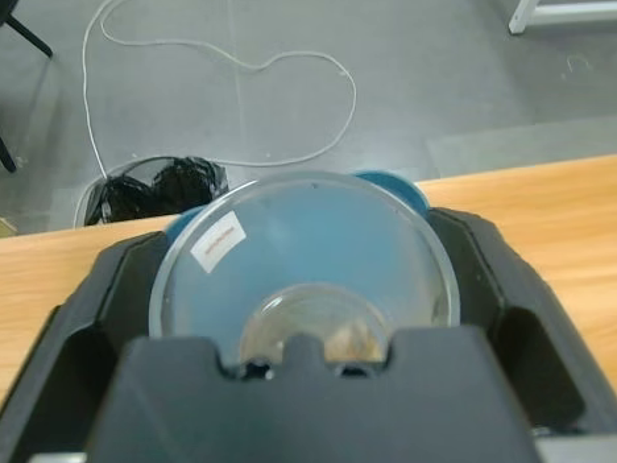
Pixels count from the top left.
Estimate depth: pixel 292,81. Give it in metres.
roughly 1.413 m
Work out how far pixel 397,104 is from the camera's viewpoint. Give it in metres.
roughly 1.351 m
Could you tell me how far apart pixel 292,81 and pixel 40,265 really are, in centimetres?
roughly 130.4 cm
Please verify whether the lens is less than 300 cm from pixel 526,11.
yes
